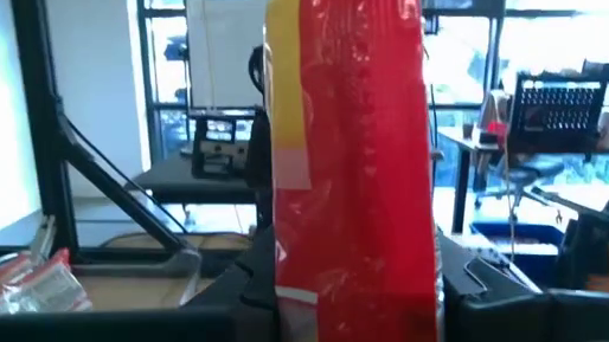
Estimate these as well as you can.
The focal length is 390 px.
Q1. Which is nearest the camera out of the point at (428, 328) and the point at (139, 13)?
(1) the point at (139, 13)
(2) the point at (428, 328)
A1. 2

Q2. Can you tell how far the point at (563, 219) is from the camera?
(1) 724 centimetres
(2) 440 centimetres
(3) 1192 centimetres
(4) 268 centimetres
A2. 4

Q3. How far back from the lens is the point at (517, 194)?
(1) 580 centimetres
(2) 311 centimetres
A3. 2

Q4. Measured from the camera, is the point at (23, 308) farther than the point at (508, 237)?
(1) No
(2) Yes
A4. 1

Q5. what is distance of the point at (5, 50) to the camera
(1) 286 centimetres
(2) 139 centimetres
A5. 1

